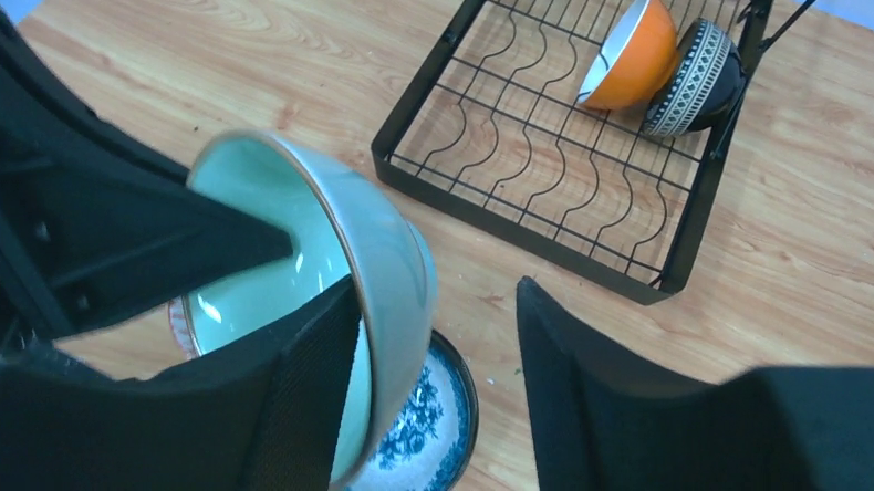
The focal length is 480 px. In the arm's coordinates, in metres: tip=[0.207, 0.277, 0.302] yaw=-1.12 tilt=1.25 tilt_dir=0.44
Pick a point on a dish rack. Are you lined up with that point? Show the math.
Dish rack: at (544, 169)
Spot straight below the gripper: (438, 285)
Gap right in the picture ≈ 0.100 m
Gap up in the picture ≈ 0.194 m
Picture right, in the arm's axes = (cos(yaw), sin(yaw)) = (cos(-1.12), sin(-1.12)) = (0.436, -0.900)
Picture up, in the arm's axes = (-sin(yaw), cos(yaw)) = (0.900, 0.436)
Move = gap right * picture right + gap up * picture up = 0.100 * (0.436, -0.900) + 0.194 * (0.900, 0.436) = (0.218, -0.005) m
New position = tip + move = (0.207, 0.277) + (0.218, -0.005) = (0.425, 0.272) m
Length of the move = sqrt(0.218^2 + (-0.005)^2) = 0.218 m
Lined up (within 0.02 m)? 0.218 >= 0.02, so no
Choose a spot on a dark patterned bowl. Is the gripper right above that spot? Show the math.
Dark patterned bowl: at (420, 458)
Spot straight below the gripper: (438, 285)
Gap right in the picture ≈ -0.016 m
Gap up in the picture ≈ -0.067 m
Picture right, in the arm's axes = (cos(yaw), sin(yaw)) = (cos(-1.12), sin(-1.12)) = (0.436, -0.900)
Picture up, in the arm's axes = (-sin(yaw), cos(yaw)) = (0.900, 0.436)
Move = gap right * picture right + gap up * picture up = -0.016 * (0.436, -0.900) + (-0.067) * (0.900, 0.436) = (-0.067, -0.015) m
New position = tip + move = (0.207, 0.277) + (-0.067, -0.015) = (0.140, 0.262) m
Length of the move = sqrt((-0.067)^2 + (-0.015)^2) = 0.069 m
Lined up (within 0.02 m)? 0.069 >= 0.02, so no
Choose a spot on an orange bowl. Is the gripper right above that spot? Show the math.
Orange bowl: at (632, 65)
Spot straight below the gripper: (438, 285)
Gap right in the picture ≈ 0.162 m
Gap up in the picture ≈ 0.244 m
Picture right, in the arm's axes = (cos(yaw), sin(yaw)) = (cos(-1.12), sin(-1.12)) = (0.436, -0.900)
Picture up, in the arm's axes = (-sin(yaw), cos(yaw)) = (0.900, 0.436)
Move = gap right * picture right + gap up * picture up = 0.162 * (0.436, -0.900) + 0.244 * (0.900, 0.436) = (0.290, -0.039) m
New position = tip + move = (0.207, 0.277) + (0.290, -0.039) = (0.497, 0.238) m
Length of the move = sqrt(0.290^2 + (-0.039)^2) = 0.293 m
Lined up (within 0.02 m)? 0.293 >= 0.02, so no
